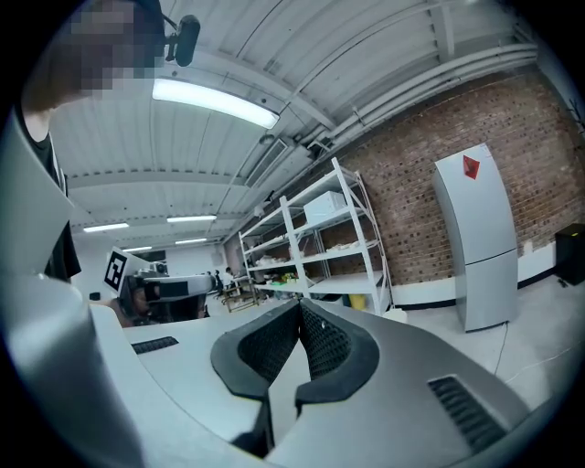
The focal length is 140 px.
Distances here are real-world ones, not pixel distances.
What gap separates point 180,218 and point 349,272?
3978mm

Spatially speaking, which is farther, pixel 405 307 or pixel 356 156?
pixel 356 156

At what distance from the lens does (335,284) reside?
1.752 m

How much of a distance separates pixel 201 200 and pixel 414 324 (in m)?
4.686

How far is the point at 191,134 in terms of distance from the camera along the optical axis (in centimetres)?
134.7

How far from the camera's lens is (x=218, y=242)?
6097mm

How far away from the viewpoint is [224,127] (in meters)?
1.454

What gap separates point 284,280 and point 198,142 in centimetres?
275.3

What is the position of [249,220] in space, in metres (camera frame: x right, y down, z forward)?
(-1.649, -0.418, 4.514)

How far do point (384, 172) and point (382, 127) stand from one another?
678mm

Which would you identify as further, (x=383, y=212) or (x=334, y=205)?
(x=383, y=212)

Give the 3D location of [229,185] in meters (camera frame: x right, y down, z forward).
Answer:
(-1.340, -0.936, 2.446)

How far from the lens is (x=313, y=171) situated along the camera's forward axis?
2.392m

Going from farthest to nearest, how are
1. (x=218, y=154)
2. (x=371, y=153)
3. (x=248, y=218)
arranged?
(x=248, y=218)
(x=218, y=154)
(x=371, y=153)

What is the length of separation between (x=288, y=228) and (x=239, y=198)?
7.773ft

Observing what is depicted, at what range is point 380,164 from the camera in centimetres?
159.9

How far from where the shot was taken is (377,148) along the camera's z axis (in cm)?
159.3

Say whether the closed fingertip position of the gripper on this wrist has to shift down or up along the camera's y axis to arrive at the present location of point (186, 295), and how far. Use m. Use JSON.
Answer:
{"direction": "down", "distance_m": 0.035}

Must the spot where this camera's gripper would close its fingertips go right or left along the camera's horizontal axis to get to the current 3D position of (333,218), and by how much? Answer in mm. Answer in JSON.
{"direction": "right", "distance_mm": 384}

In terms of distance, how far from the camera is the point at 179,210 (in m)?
3.138

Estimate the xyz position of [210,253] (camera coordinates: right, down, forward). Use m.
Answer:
(-4.081, 0.956, 5.735)

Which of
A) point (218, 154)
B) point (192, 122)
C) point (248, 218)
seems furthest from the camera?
point (248, 218)

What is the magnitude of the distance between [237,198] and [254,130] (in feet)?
7.450

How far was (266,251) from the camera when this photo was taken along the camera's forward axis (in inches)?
150.63

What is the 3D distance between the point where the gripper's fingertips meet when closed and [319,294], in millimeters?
1947

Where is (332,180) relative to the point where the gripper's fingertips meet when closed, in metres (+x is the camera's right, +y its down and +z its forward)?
(0.407, -0.680, 1.454)

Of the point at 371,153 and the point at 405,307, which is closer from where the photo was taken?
the point at 405,307
